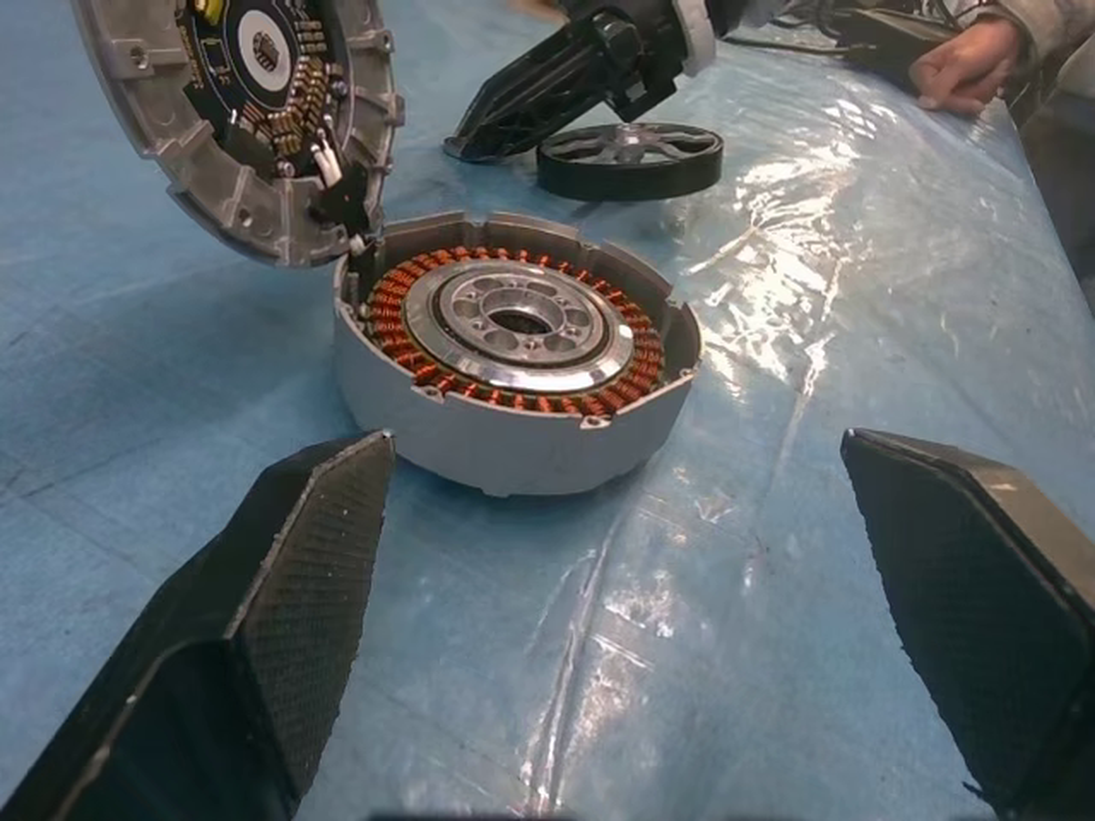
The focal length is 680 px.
Query: How far into the scene is the lid at pixel (264, 103), counting from the camera in inches? Number only.
Result: 5.8
Query: Depth estimate for the round silver motor housing at pixel (503, 452), please. Answer in inches. Number only.
Result: 5.6
Query: How far should the jaws open to grab the round silver motor housing at pixel (503, 452) in inches? Number only.
Result: 3.5
